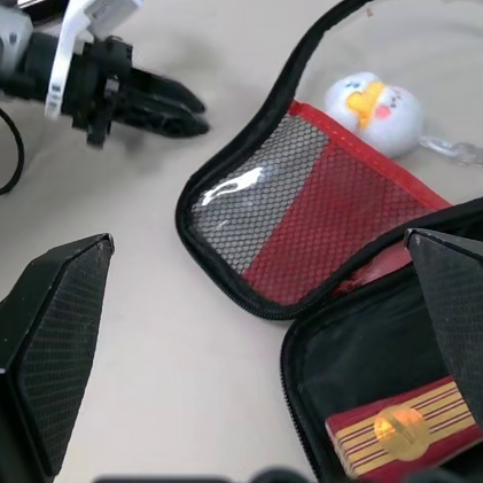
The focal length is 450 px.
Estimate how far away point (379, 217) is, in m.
0.246
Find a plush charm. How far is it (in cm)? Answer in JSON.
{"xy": [381, 113], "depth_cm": 27.8}
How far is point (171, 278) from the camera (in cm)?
26.7
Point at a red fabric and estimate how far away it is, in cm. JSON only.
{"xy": [358, 195], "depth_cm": 25.5}
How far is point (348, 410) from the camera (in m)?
0.194
